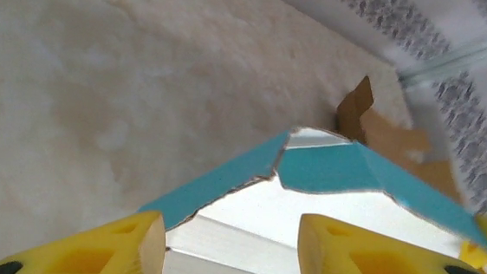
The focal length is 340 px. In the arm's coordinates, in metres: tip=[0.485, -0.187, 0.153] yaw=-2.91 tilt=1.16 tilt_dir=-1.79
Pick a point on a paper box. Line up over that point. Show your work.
Paper box: at (233, 269)
Going straight down, the gripper lands at: (49, 260)
Gap right in the image ≈ 0.131 m
Gap up in the image ≈ 0.003 m
Image right, in the arm's axes = (cos(yaw), sin(yaw)) = (cos(-2.91), sin(-2.91)) = (-0.973, -0.230)
Image up, in the arm's axes = (-sin(yaw), cos(yaw)) = (0.230, -0.973)
Move = gap right × image right + gap up × image up = 0.131 × (-0.973, -0.230) + 0.003 × (0.230, -0.973) = (-0.127, -0.033) m
Target = tip + move = (0.485, -0.187) + (-0.127, -0.033) = (0.358, -0.220) m
Length of the move = √((-0.127)² + (-0.033)²) = 0.131 m
Lined up before the move (within 0.02 m)? 0.131 ≥ 0.02, so no
